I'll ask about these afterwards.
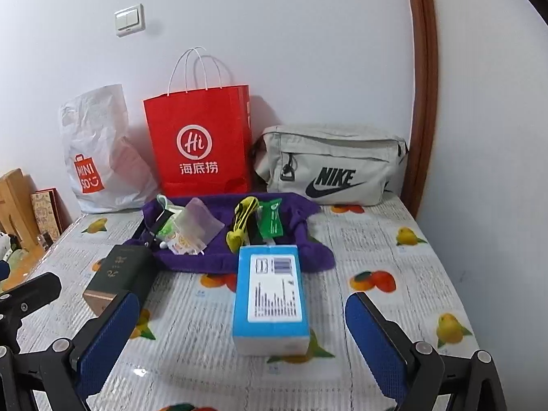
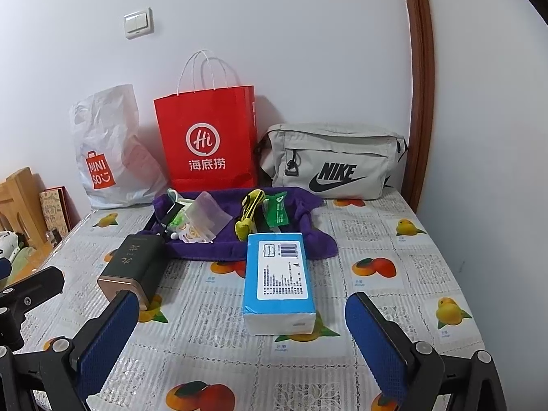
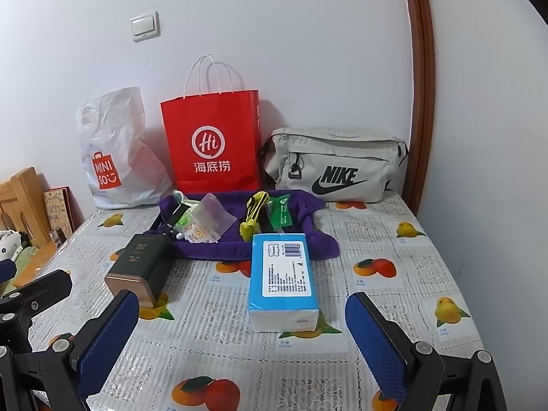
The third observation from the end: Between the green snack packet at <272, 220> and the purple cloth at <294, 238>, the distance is 5.3 centimetres.
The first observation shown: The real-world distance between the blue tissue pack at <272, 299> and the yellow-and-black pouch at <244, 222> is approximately 15.7 centimetres.
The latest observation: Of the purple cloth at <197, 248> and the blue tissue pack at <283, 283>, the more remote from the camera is the purple cloth.
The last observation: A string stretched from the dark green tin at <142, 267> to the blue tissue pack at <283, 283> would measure 21.6 centimetres.
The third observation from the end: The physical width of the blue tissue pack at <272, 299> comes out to 8.9 centimetres.
